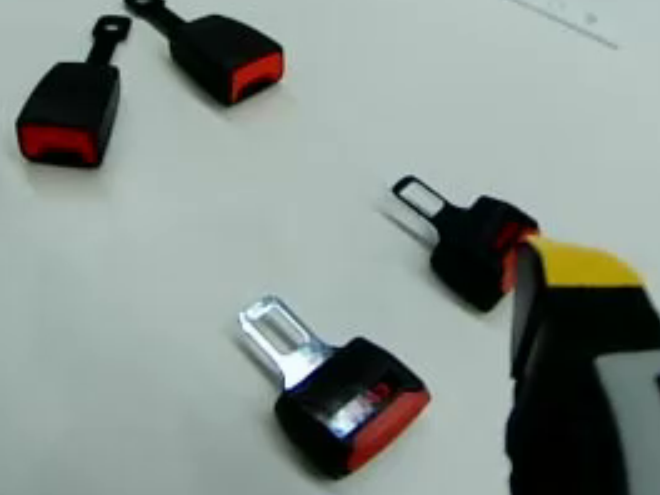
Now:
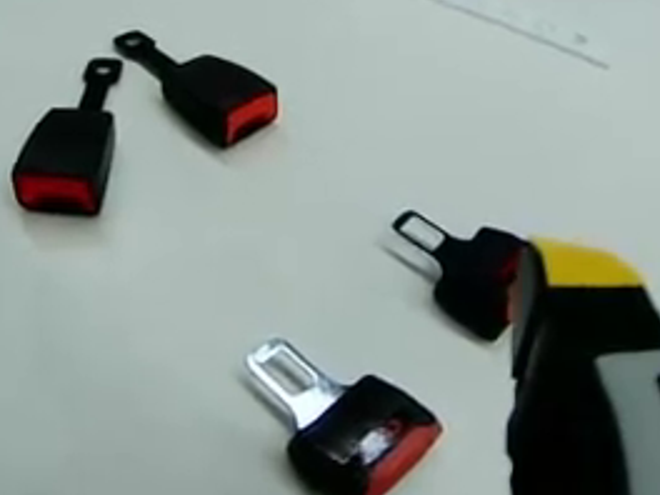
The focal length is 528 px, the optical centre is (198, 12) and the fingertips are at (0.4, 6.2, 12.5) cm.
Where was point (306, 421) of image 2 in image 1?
[294, 381]
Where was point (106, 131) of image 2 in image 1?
[111, 85]
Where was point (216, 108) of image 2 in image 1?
[222, 67]
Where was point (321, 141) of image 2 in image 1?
[325, 101]
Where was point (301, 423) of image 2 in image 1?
[288, 383]
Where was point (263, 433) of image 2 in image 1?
[252, 393]
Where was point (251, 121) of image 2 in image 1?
[256, 80]
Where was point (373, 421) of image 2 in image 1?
[361, 384]
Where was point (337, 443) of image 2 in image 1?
[323, 405]
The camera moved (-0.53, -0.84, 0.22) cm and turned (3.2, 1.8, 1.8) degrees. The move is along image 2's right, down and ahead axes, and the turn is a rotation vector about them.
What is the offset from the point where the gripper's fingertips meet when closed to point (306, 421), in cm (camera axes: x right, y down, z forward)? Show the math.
In image 1: (294, 381)
Lens distortion: too large to triangulate
Depth by eye ~ 16.2 cm
Right of the camera ~ 4.3 cm
Down from the camera ~ 16.5 cm
Offset = (right, down, depth) - fingertips = (4.3, 16.5, 16.2) - (0.4, 6.2, 12.5) = (3.9, 10.3, 3.7) cm
Is that point where the fingertips would close? no
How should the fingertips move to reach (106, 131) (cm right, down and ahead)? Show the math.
In image 1: (111, 85)
Lens distortion: too large to triangulate
Depth by eye ~ 30.7 cm
Right of the camera ~ -5.5 cm
Down from the camera ~ 7.1 cm
Offset = (right, down, depth) - fingertips = (-5.5, 7.1, 30.7) - (0.4, 6.2, 12.5) = (-5.9, 0.9, 18.2) cm
Is that point where the fingertips would close? no
